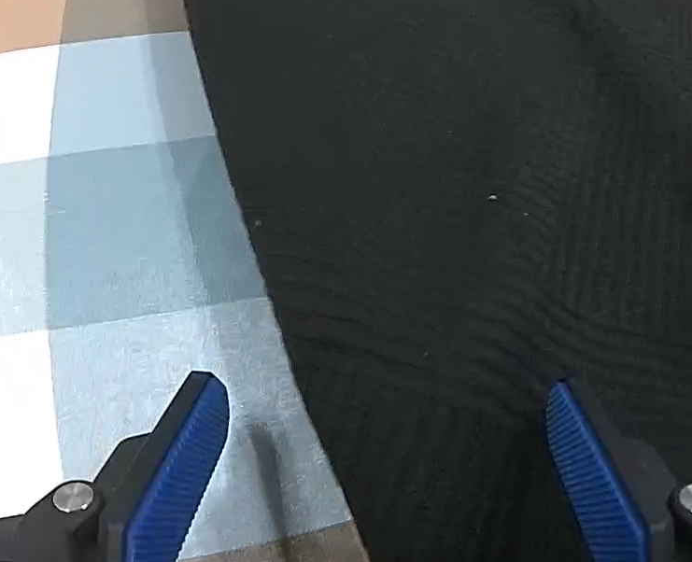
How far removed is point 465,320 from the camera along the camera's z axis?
0.138 m

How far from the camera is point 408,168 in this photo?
0.160 meters

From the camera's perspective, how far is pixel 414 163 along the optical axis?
161 millimetres

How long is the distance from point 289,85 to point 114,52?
94mm

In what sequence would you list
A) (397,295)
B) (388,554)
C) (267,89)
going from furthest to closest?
(267,89) → (397,295) → (388,554)

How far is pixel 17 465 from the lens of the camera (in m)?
0.127

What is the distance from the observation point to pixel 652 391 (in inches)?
5.47

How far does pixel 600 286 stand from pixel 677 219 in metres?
0.051

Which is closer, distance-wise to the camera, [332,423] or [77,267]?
[332,423]

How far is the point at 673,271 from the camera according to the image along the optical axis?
0.522 feet

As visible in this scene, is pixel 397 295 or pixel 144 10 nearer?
pixel 397 295

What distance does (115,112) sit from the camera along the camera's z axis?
19.6 cm

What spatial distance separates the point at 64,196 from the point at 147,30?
0.096 metres

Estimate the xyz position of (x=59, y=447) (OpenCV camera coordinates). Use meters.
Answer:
(-0.074, 0.044, 0.132)

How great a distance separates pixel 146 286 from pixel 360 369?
0.233 ft

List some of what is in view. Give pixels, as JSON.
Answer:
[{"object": "garment", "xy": [496, 169]}]

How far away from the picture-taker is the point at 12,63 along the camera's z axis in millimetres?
200

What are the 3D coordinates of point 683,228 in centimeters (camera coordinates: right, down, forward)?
(11.3, -1.6, 17.0)
